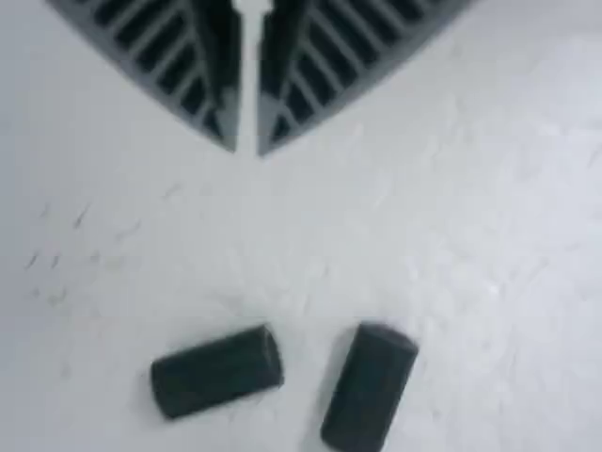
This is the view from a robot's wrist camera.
Roughly how far is the sleeves at <218, 371> from pixel <311, 333> in the actual scene?
I'd say 5.5 cm.
Distance between pixel <257, 295> and pixel <110, 283> please
8.4 cm
how far apart pixel <66, 411> and pixel <184, 293>
8.9 cm or so.
Does the sleeves at <218, 371> lie beyond 40 cm of the camera?
Nope.
